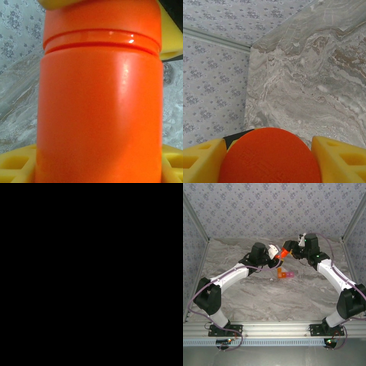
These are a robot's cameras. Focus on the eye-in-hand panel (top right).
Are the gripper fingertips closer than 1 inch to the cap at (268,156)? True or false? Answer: True.
